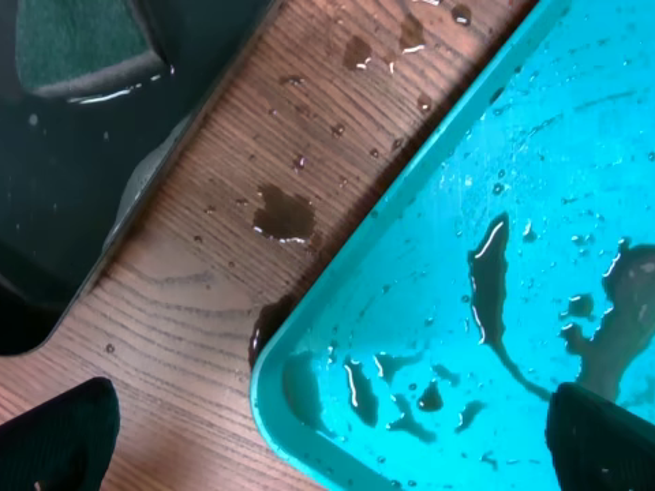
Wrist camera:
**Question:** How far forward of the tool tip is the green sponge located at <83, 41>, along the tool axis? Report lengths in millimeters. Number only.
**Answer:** 115

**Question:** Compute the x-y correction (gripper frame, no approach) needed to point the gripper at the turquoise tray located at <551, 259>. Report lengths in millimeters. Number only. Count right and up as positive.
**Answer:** 105, -26

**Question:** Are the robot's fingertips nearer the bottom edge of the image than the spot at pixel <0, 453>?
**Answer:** no

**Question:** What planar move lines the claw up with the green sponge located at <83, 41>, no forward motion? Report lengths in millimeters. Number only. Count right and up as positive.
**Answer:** -95, 69

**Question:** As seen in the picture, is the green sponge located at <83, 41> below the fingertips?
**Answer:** no

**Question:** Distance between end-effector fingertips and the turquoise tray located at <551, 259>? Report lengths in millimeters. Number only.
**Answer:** 158

